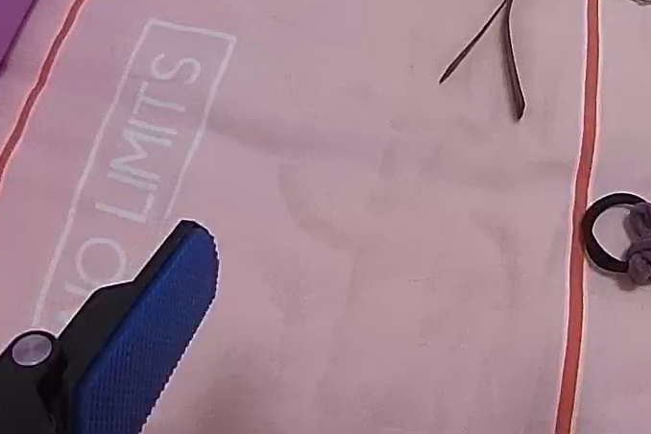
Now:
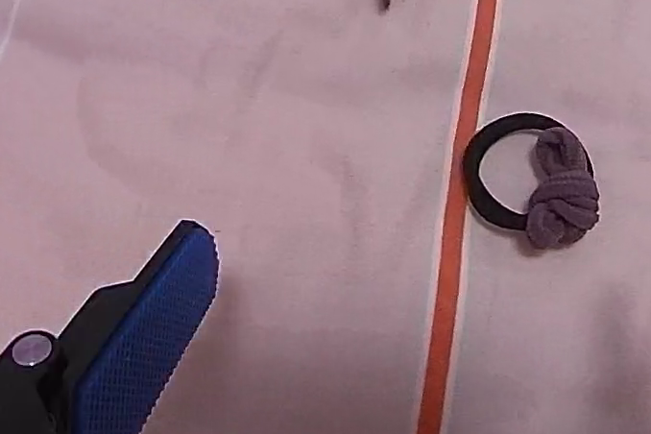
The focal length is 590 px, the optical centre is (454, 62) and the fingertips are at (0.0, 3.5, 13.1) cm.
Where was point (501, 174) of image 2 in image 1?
[607, 235]
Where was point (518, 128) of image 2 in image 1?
[616, 203]
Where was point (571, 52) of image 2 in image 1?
[647, 148]
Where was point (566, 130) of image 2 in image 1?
[650, 204]
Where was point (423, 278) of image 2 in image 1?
[560, 309]
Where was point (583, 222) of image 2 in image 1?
out of view
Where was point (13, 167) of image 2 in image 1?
[225, 236]
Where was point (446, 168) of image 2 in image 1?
[569, 232]
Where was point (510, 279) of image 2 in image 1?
[616, 307]
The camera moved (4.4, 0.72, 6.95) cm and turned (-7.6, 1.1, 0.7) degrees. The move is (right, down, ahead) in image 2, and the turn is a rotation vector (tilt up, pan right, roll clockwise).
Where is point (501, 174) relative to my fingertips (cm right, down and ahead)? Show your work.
Same point in image 1: (607, 235)
Lens distortion: too large to triangulate
Estimated depth ≈ 16.1 cm
Right of the camera = (x − centre x) × depth ÷ focal length = (501 − 454) × 16.1 ÷ 590 = 1.3 cm
Down from the camera = (y − centre y) × depth ÷ focal length = (174 − 62) × 16.1 ÷ 590 = 3.1 cm
From the fingertips = (right, down, depth) − fingertips = (1.3, 3.1, 16.1) − (0.0, 3.5, 13.1) = (1.3, -0.4, 3.0) cm
If I closed now, would that point be between the fingertips? no
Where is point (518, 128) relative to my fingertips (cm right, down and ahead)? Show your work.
Same point in image 1: (616, 203)
Lens distortion: too large to triangulate
Estimated depth ≈ 16.7 cm
Right of the camera = (x − centre x) × depth ÷ focal length = (518 − 454) × 16.7 ÷ 590 = 1.8 cm
Down from the camera = (y − centre y) × depth ÷ focal length = (128 − 62) × 16.7 ÷ 590 = 1.9 cm
From the fingertips = (right, down, depth) − fingertips = (1.8, 1.9, 16.7) − (0.0, 3.5, 13.1) = (1.8, -1.6, 3.6) cm
If I closed now, would that point be between the fingertips? no
